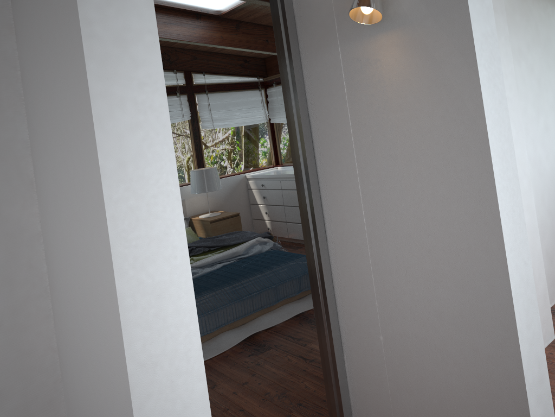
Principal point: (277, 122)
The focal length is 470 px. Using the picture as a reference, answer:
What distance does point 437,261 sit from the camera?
64.0 inches

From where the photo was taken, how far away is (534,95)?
3.38 m

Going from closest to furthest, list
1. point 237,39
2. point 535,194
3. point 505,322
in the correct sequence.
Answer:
1. point 505,322
2. point 535,194
3. point 237,39

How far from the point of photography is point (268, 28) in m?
5.60

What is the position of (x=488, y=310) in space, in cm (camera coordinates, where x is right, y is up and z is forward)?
(67, -60, 150)

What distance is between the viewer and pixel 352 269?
1937 millimetres

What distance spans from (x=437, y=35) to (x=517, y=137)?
1.54m

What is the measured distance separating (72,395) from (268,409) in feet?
5.18

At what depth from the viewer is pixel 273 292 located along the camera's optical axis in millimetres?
3797

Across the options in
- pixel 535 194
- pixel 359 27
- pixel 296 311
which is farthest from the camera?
pixel 296 311

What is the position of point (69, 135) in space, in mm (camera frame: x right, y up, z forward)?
(-448, -28, 1016)

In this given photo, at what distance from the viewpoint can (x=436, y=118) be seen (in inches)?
61.9

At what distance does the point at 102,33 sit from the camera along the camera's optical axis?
915 mm

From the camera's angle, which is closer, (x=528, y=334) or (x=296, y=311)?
(x=528, y=334)

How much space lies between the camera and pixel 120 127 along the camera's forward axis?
3.01ft

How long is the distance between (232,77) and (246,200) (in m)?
1.76

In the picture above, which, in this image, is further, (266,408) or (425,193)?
(266,408)

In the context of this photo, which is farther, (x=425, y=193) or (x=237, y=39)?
(x=237, y=39)

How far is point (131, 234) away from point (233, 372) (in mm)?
2420

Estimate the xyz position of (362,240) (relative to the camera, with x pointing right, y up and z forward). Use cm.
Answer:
(34, -47, 188)

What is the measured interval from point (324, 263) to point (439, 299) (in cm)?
52

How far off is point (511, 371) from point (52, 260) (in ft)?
4.57

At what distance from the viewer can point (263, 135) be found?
23.3 ft
